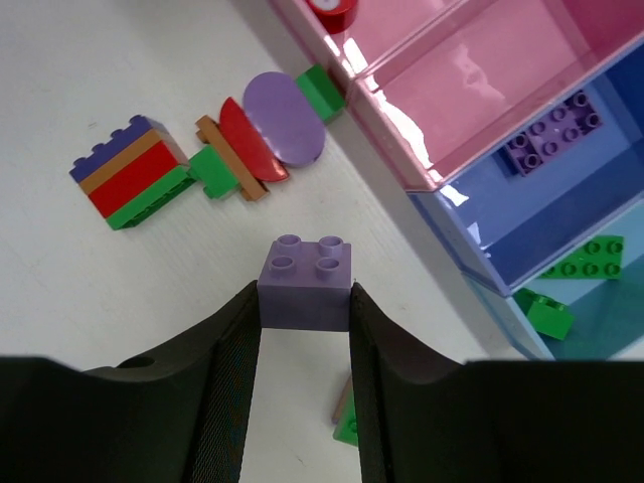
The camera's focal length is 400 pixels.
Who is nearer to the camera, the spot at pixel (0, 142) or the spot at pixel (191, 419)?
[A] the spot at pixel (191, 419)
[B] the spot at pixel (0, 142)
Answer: A
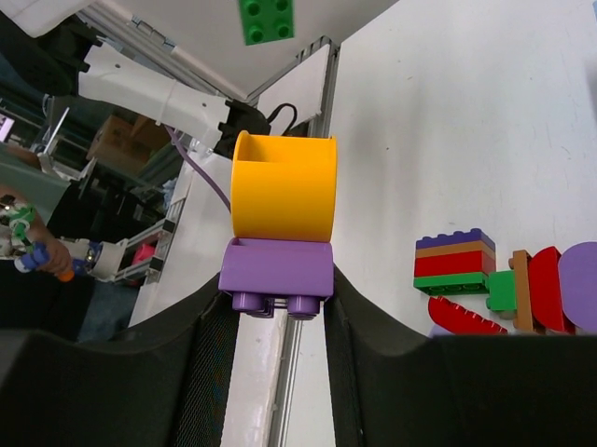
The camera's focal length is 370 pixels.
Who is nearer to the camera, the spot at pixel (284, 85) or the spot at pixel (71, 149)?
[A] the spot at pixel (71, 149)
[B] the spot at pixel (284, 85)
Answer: B
